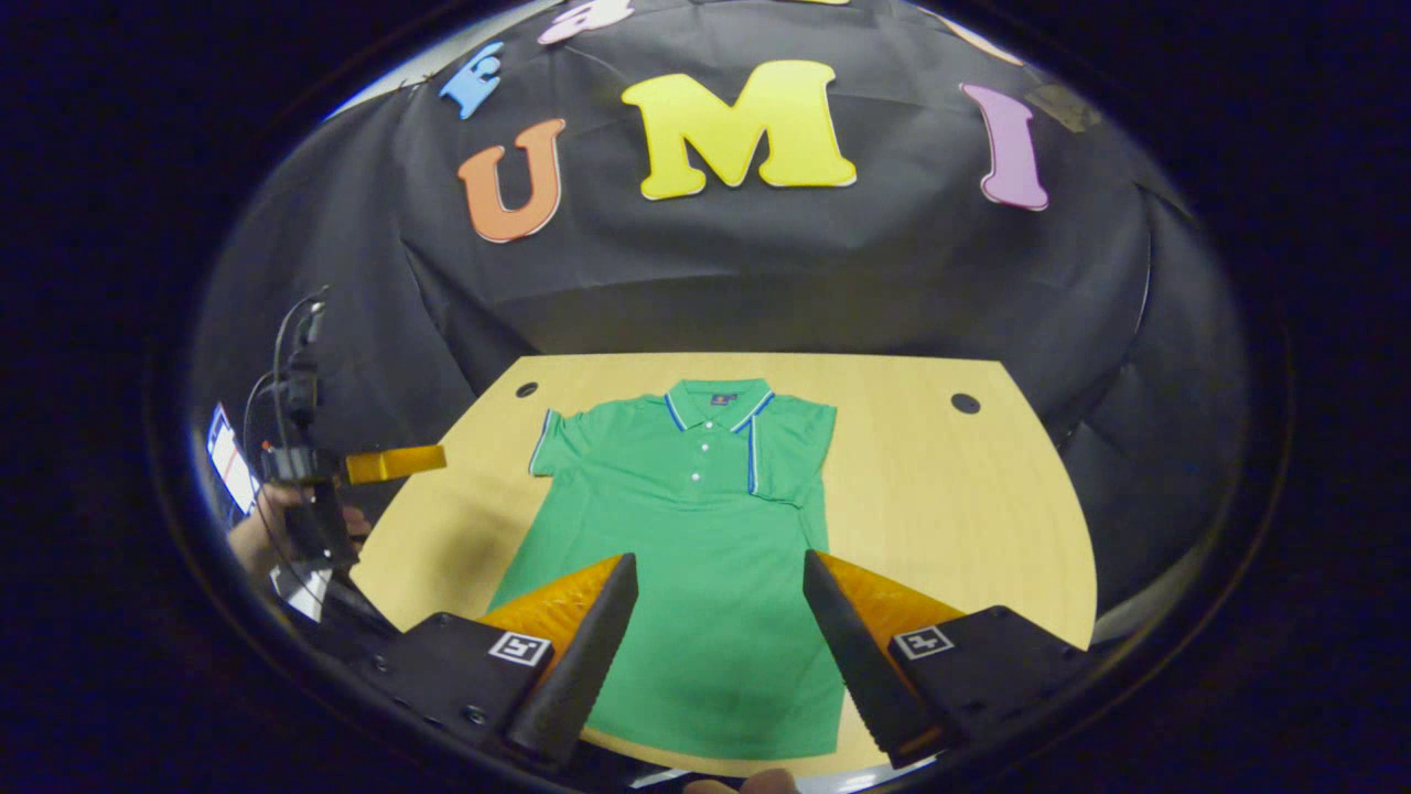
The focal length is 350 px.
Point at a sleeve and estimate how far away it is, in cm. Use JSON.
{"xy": [790, 433], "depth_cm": 47.5}
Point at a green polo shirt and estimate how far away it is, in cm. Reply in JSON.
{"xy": [684, 467], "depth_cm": 46.0}
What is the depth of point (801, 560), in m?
0.32
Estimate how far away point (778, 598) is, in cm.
29.3
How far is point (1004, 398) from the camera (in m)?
0.46
